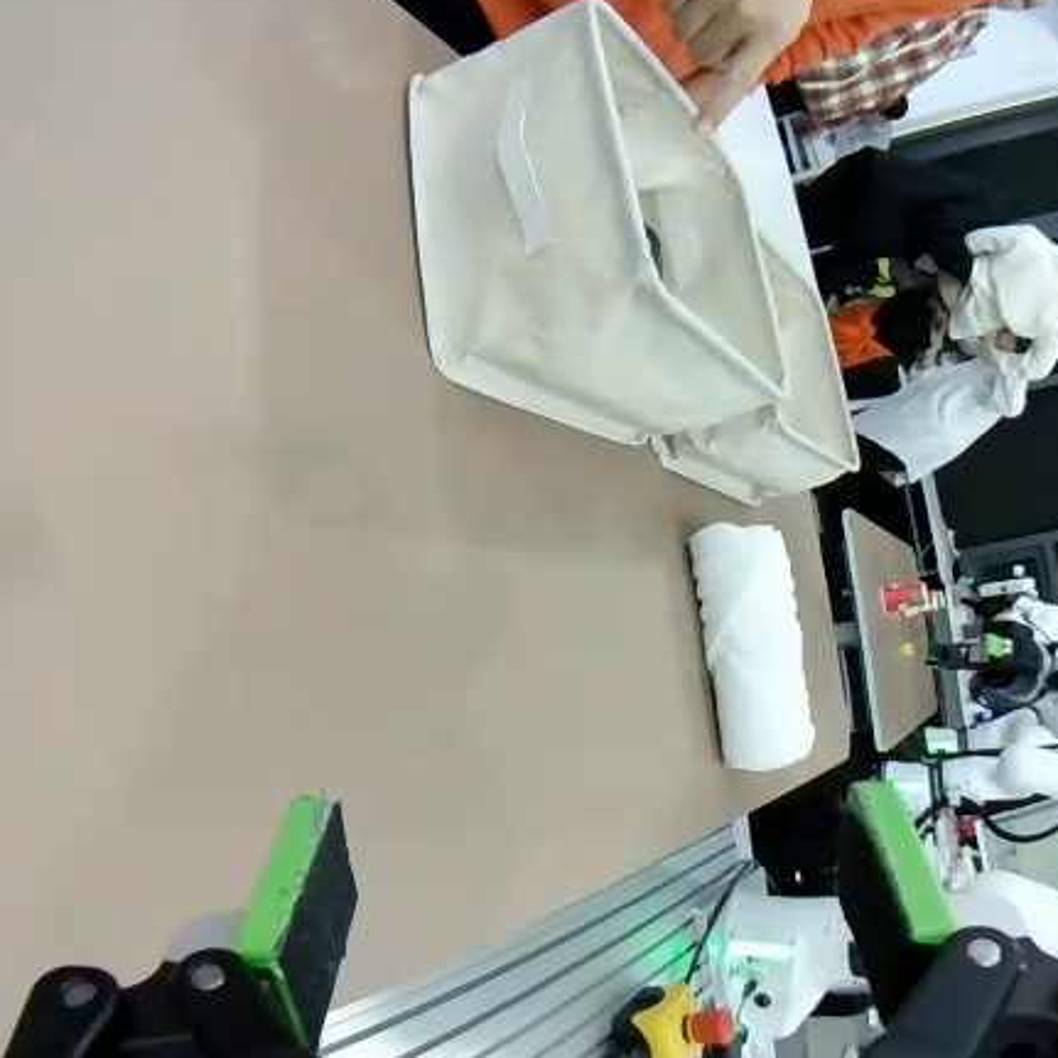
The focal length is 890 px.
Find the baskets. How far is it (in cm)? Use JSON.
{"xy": [563, 236], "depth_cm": 45.3}
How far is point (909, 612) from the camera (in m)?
2.335
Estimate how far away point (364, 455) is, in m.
0.424
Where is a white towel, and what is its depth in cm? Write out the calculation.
Location: (749, 644)
Endpoints: (734, 525), (771, 770)
Apparent size = √((771 − 734)² + (770 − 525)²) = 248 px
Actual size ≈ 20.9 cm
Depth = focal length × actual size / apparent size = 890 × 20.9 / 248 = 75.0 cm
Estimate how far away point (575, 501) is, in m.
0.608
